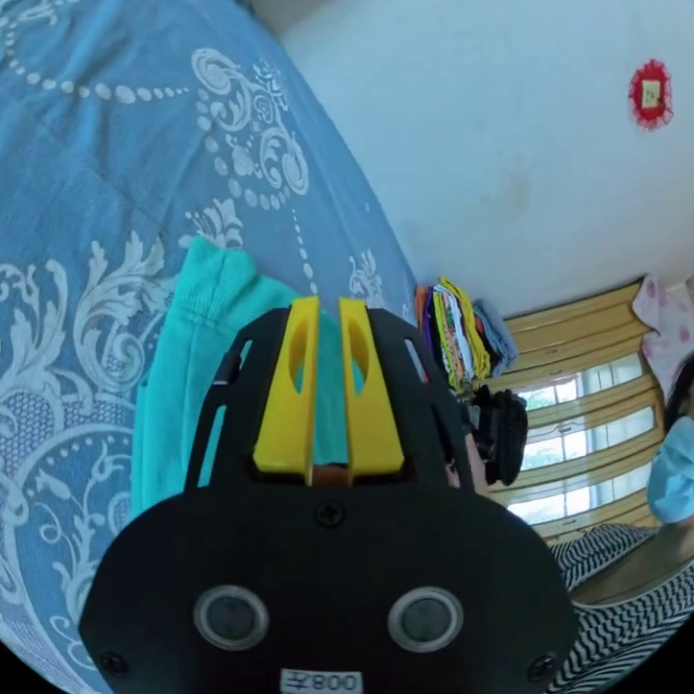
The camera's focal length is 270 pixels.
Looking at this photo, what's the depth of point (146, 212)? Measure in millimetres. In this image, the depth of point (146, 212) is roughly 196 millimetres.
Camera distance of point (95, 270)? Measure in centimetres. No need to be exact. Seen from the camera, point (95, 270) lies at a depth of 15 centimetres.
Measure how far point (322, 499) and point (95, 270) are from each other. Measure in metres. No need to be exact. A string stretched from point (322, 499) to point (95, 270) would measure 0.24 metres.
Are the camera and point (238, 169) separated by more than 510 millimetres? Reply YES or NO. NO.
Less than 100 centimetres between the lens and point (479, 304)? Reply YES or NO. NO.
